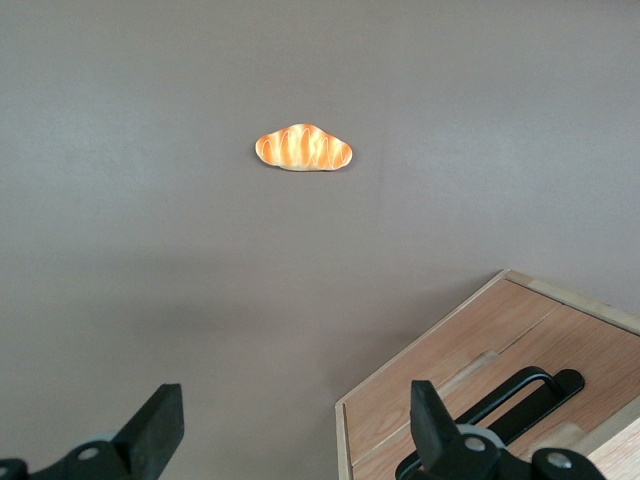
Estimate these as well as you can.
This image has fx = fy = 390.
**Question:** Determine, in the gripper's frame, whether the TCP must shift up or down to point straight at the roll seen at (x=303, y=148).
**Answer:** To aim directly at the roll seen at (x=303, y=148), the end effector must shift, in its own frame, up.

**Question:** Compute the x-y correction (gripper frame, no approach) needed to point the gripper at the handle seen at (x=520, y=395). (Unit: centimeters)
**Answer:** The gripper should go 19.9 cm to the right and 12.0 cm down.

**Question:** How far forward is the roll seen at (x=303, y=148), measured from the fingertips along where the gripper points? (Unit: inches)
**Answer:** Estimated 15.4 in.

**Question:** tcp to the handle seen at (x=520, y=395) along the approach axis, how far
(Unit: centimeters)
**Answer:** About 18.0 cm, forward only.

